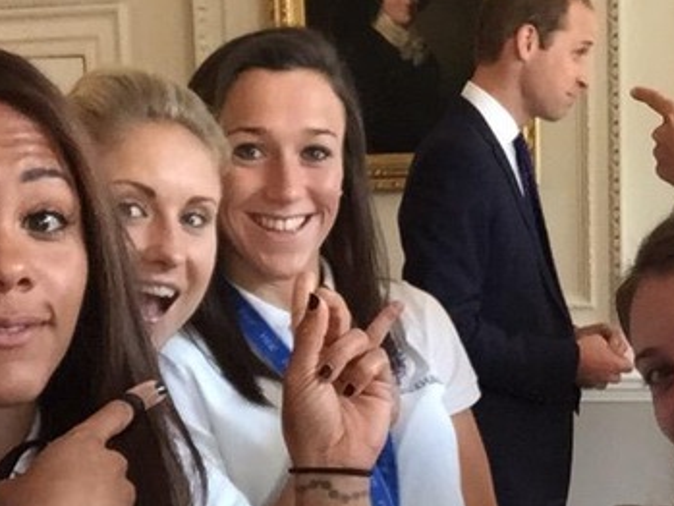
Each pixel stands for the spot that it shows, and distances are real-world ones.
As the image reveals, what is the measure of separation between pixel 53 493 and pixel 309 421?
0.43 meters

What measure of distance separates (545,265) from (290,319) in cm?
127

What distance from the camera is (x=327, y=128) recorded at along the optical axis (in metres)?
2.32

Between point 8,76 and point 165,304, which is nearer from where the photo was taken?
point 8,76

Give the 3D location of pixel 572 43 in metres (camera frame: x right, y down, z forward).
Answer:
(0.62, -0.55, 3.53)

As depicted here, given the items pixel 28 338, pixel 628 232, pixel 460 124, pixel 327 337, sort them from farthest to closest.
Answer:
1. pixel 628 232
2. pixel 460 124
3. pixel 327 337
4. pixel 28 338

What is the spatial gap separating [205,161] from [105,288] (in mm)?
406

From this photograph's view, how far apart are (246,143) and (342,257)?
11.4 inches

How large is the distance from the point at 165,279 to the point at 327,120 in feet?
1.60

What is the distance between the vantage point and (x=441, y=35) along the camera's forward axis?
15.1ft

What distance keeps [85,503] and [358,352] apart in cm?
52

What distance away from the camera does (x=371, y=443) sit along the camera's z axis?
1.83 m

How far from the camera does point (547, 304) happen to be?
3286mm

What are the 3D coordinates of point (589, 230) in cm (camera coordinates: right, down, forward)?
(87, -8, 456)

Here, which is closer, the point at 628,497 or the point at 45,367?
the point at 45,367

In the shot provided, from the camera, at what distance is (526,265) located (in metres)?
3.23

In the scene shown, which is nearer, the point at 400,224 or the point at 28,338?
the point at 28,338

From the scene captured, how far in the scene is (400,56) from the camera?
4643 millimetres

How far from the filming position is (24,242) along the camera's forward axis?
1624 mm

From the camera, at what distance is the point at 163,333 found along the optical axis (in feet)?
6.60

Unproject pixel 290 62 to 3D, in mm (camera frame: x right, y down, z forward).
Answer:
(-81, -330, 2320)

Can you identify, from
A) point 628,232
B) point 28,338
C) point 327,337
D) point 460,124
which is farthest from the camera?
point 628,232

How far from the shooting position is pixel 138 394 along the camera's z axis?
167 centimetres
